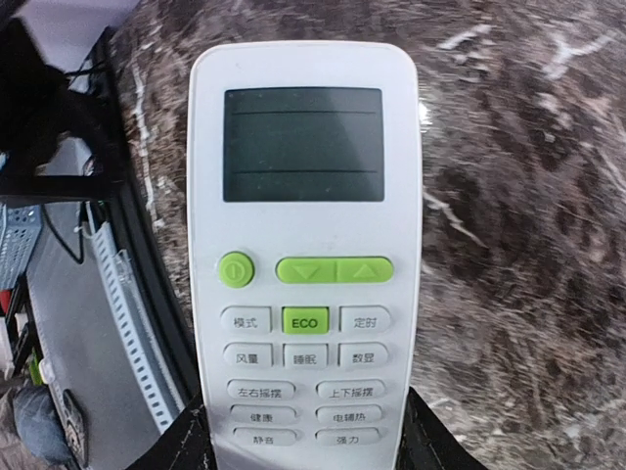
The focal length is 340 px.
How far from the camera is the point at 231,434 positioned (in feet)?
0.261

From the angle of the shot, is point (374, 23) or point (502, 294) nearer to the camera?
point (502, 294)

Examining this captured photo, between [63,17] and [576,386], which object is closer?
[576,386]

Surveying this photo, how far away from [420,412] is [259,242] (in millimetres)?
59

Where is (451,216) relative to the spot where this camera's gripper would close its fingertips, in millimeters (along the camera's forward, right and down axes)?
(92, 87, -63)

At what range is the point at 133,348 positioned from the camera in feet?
1.088

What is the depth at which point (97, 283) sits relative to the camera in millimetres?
376

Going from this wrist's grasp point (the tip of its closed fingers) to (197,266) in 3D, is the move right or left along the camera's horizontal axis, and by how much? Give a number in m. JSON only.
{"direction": "left", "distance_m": 0.026}

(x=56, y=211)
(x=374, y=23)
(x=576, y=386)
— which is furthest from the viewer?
(x=56, y=211)

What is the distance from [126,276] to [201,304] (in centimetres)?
31.3

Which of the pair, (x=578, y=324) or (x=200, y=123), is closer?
(x=200, y=123)

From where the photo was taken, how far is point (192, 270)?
0.252 ft

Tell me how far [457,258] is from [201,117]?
6.46 inches

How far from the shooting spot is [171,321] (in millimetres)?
301

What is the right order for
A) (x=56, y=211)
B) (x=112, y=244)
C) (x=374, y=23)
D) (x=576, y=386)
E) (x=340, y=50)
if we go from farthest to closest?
(x=56, y=211) > (x=112, y=244) > (x=374, y=23) > (x=576, y=386) > (x=340, y=50)

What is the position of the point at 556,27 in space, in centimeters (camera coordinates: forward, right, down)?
(14.7, 16.5, -13.6)

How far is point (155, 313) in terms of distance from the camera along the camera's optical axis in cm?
31.3

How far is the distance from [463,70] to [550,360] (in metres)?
0.186

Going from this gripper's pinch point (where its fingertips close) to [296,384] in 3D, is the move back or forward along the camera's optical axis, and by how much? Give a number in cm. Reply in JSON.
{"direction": "back", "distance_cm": 1.7}

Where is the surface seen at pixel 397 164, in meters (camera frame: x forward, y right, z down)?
(0.073, 0.021, -0.016)

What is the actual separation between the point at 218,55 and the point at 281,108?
2.1 centimetres

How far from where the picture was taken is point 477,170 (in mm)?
178

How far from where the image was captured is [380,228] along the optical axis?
0.241 feet

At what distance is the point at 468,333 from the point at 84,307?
0.466m

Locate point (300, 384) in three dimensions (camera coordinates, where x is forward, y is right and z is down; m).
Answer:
(0.077, -0.001, 0.036)

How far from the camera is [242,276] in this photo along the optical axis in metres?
0.074

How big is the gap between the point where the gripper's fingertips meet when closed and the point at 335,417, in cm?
1.8
